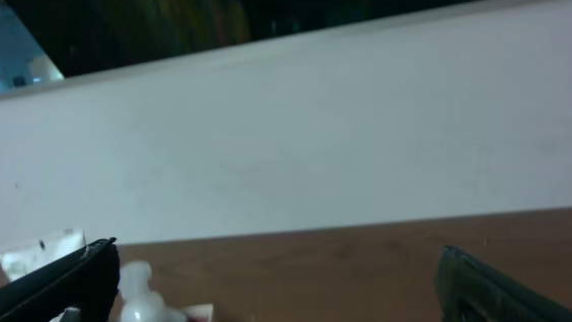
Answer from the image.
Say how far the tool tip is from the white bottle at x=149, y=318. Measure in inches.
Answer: 10.9 in
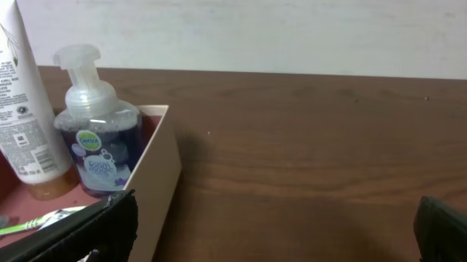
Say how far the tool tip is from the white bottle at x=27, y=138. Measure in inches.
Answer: 11.6 in
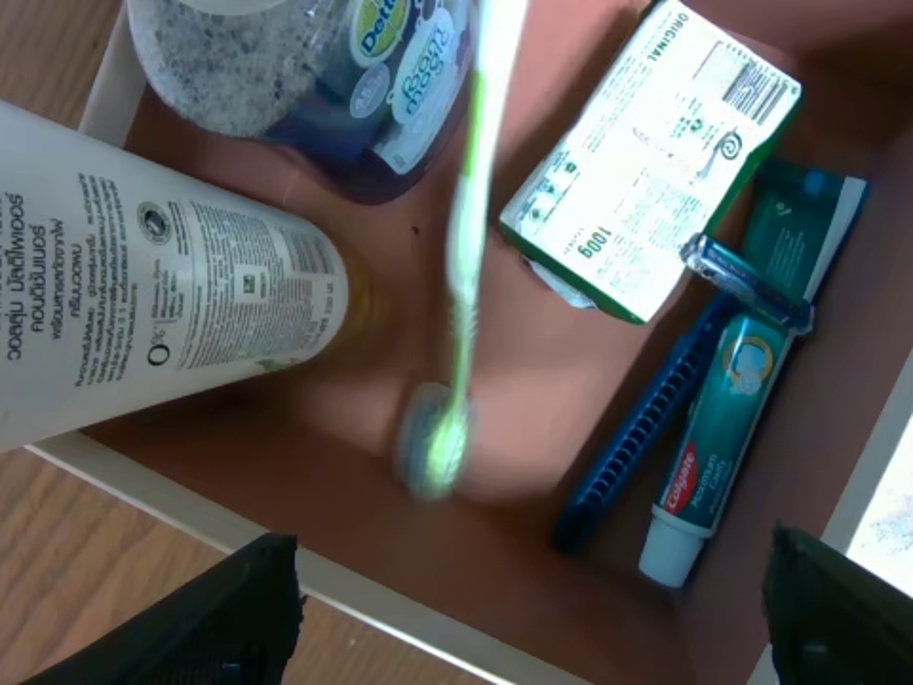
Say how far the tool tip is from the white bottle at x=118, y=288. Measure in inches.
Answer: 3.3 in
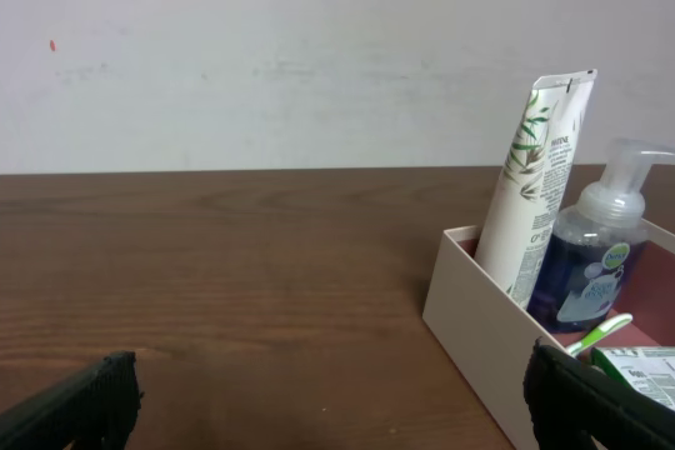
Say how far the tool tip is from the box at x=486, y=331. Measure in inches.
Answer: 8.3 in
